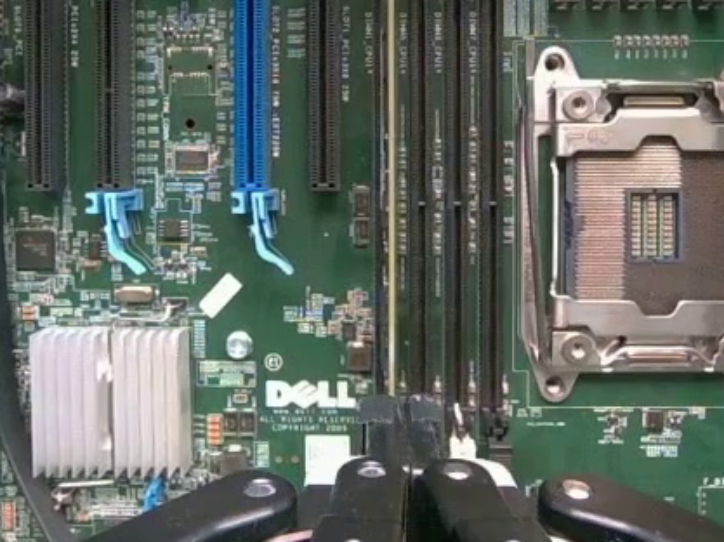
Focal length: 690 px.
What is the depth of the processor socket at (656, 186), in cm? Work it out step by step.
Actual span ~ 8.3 cm
Edge pixels: (656, 82), (656, 370)
Apparent span = 370 - 82 = 288 px
Distance from the camera = focal length * actual span / apparent span = 690 * 8.3 / 288 = 19.9 cm
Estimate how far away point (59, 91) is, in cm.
20.1
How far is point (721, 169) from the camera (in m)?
0.196
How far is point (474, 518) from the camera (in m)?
0.092
